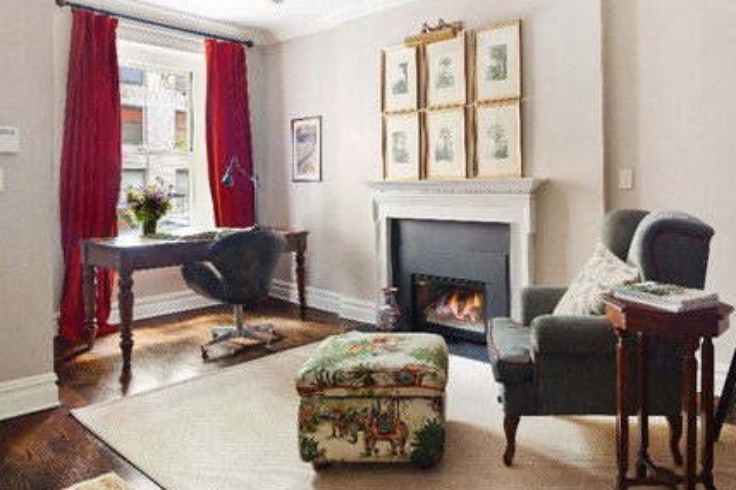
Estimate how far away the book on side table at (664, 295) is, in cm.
186.8
